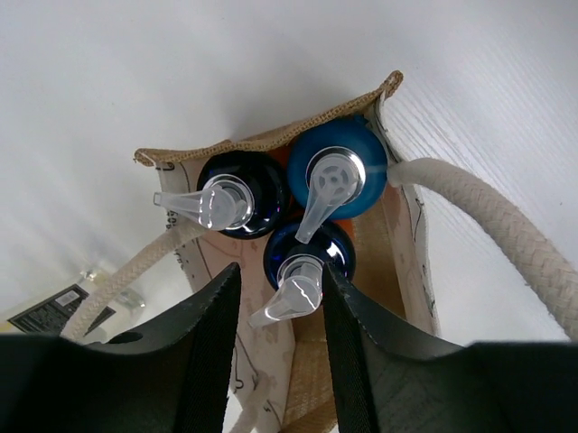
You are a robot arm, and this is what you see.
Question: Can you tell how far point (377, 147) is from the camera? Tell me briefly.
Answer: 18.5cm, roughly.

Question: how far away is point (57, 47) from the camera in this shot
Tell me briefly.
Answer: Somewhere near 33.9cm.

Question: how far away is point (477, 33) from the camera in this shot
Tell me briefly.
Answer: Depth: 28.6cm.

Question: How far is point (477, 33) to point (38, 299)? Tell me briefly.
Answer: I'd say 43.8cm.

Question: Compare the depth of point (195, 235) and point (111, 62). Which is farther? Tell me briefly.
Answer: That would be point (111, 62).

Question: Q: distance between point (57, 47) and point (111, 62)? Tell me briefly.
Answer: 5.8cm or so.

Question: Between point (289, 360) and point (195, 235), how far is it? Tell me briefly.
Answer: My estimate is 16.0cm.

